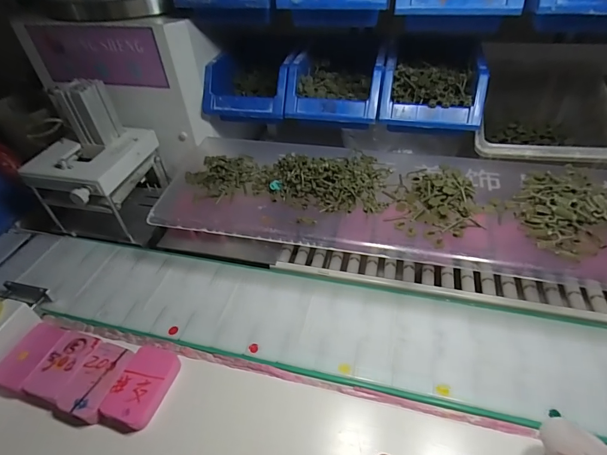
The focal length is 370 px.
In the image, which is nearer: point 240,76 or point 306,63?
point 306,63

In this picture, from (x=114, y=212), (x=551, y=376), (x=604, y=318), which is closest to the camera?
(x=551, y=376)

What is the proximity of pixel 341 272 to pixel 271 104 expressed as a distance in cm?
25.0

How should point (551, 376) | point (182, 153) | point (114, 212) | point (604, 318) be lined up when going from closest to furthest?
1. point (551, 376)
2. point (604, 318)
3. point (114, 212)
4. point (182, 153)

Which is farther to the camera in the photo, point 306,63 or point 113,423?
point 306,63

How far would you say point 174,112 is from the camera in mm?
537

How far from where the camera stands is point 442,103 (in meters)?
0.456

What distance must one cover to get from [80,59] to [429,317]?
579 millimetres

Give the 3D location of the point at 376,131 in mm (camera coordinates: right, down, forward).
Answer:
(108, -142, 541)

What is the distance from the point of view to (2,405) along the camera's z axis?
1.214 ft

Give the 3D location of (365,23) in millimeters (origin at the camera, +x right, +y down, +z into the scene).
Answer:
(71, -233, 418)

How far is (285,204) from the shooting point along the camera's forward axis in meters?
0.412

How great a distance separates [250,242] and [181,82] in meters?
0.241

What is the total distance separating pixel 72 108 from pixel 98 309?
26.5 cm

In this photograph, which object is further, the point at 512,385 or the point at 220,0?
the point at 220,0

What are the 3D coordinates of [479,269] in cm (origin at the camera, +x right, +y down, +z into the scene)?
(16.4, 3.9, 34.2)

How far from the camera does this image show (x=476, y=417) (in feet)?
1.100

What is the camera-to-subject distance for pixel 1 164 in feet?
1.722

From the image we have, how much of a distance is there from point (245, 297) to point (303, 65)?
32.8 cm

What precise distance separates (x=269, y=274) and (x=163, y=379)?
0.166 metres

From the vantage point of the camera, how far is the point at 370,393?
357 millimetres

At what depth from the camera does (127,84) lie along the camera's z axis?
520 millimetres

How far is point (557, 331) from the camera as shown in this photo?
1.225 ft
